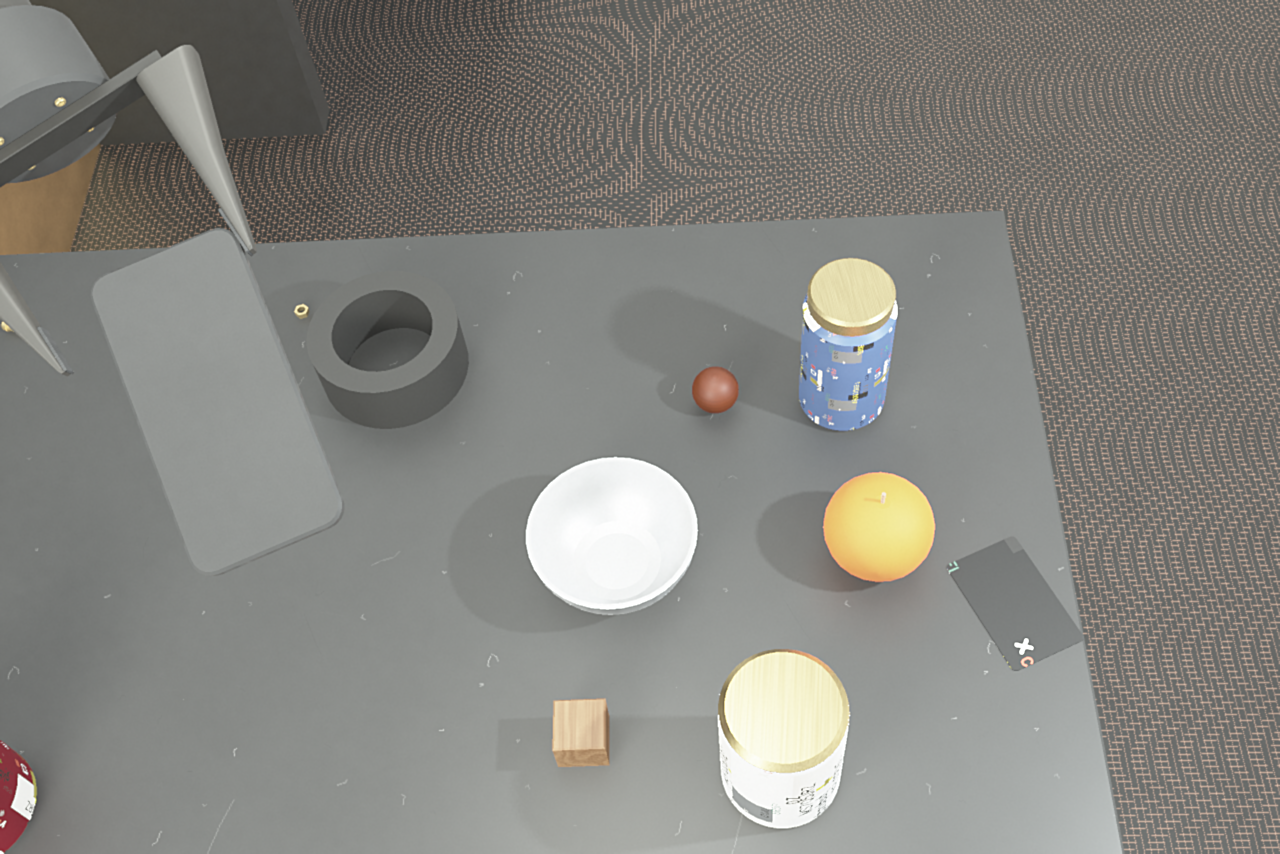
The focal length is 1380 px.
What's the distance from my viewpoint to the phone @ (216, 402), in inches? Format: JSON
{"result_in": 25.1}

whats closer to the camera the jar @ (846, 343) or the spot at (1102, 293)
Format: JSON
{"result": "jar @ (846, 343)"}

Is the camera more than 70 inches away from the block @ (581, 732)? Format: JSON
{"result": false}

